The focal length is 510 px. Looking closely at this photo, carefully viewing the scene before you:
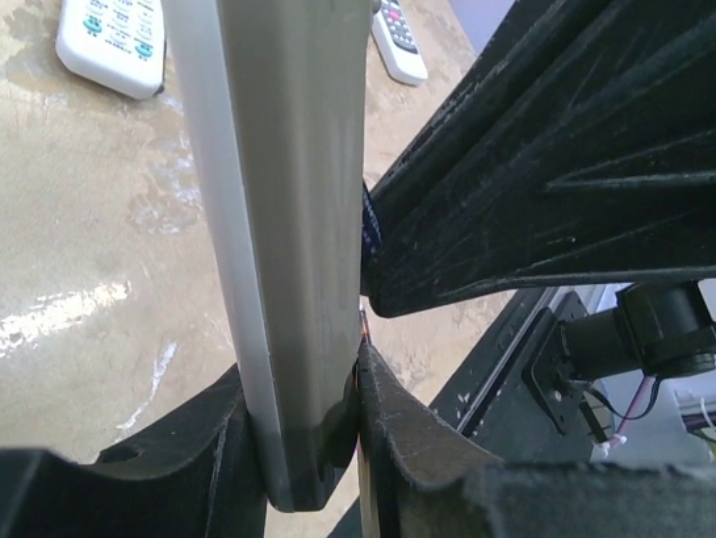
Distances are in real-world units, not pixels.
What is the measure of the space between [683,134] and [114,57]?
0.816 feet

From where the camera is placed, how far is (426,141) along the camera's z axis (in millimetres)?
94

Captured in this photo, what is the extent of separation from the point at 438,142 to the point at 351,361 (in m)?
0.045

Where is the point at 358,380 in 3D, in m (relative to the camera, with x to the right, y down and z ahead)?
(0.000, 0.026, 0.117)

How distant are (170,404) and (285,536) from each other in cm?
8.5

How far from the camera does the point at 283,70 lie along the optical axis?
0.168ft

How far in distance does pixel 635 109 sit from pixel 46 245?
0.218 metres

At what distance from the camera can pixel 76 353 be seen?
0.203m

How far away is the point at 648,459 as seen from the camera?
0.587 metres

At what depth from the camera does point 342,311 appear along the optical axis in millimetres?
87

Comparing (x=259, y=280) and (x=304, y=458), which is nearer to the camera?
(x=259, y=280)

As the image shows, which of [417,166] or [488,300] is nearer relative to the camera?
[417,166]

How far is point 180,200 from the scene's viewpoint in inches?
10.52

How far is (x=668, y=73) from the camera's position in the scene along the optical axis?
0.226 feet

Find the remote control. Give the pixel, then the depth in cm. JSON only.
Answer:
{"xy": [290, 216], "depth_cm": 6.3}

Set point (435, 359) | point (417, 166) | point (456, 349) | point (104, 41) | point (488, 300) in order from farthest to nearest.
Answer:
point (488, 300)
point (456, 349)
point (435, 359)
point (104, 41)
point (417, 166)

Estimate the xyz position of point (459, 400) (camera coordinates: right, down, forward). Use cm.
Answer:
(7.5, 9.8, 38.2)

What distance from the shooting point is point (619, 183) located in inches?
3.32
